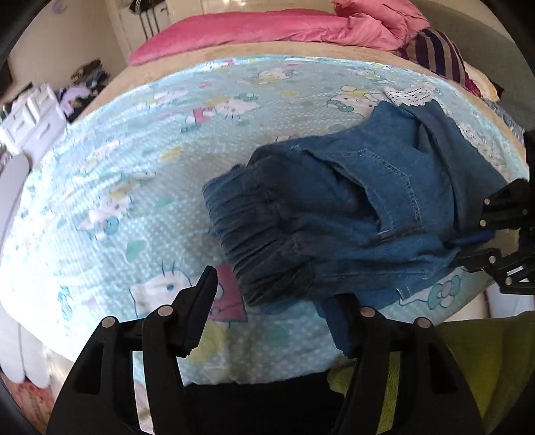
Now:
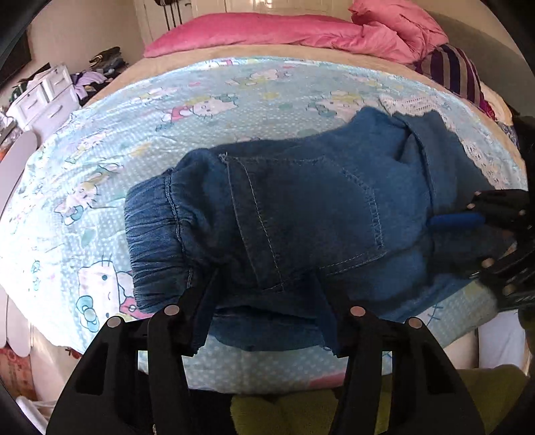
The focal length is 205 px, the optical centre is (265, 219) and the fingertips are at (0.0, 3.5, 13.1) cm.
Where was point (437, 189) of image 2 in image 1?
[452, 171]
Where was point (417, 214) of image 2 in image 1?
[441, 193]
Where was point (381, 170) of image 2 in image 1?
[409, 159]
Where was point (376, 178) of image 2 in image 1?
[408, 166]
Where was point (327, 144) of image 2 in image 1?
[362, 138]
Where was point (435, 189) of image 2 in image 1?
[451, 171]
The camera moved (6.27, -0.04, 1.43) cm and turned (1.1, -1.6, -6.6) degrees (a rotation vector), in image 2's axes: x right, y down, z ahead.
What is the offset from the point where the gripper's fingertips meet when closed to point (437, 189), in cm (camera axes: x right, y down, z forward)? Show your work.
Same point in image 1: (452, 171)
Lens distortion: too large to triangulate
Estimated depth ≈ 15.2 cm
Right of the camera ≈ 17.4 cm
Down from the camera ≈ -3.0 cm
Offset = (right, down, depth) − fingertips = (17.4, -3.0, 15.2) − (0.0, 3.5, 13.1) = (17.4, -6.5, 2.1) cm
Would the fingertips close on that exact spot? no
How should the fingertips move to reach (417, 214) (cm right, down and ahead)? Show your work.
Same point in image 1: (441, 193)
Lens distortion: too large to triangulate
Estimated depth ≈ 14.6 cm
Right of the camera ≈ 13.5 cm
Down from the camera ≈ -0.4 cm
Offset = (right, down, depth) − fingertips = (13.5, -0.4, 14.6) − (0.0, 3.5, 13.1) = (13.5, -3.9, 1.5) cm
Would the fingertips close on that exact spot? no
